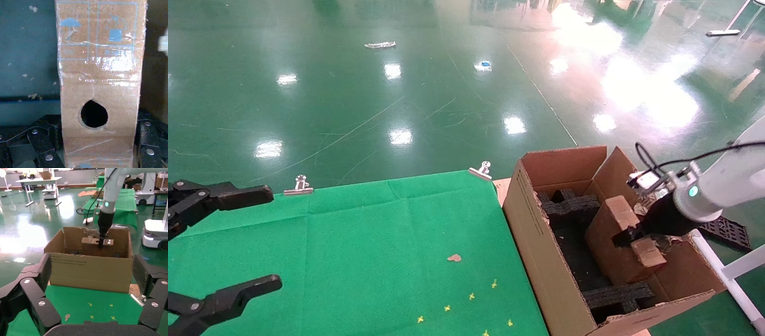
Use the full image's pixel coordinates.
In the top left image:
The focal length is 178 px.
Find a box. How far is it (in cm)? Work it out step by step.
Position in the image: (99, 87)
Edges: (60, 91), (140, 91)
Size in pixels = 140 − 60 = 80 px
Physical size ≈ 4.8 cm
Depth = focal length × physical size / size in pixels = 178 × 4.8 / 80 = 10.7 cm
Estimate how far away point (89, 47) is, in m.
0.100
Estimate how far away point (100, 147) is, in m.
0.120
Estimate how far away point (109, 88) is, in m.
0.107
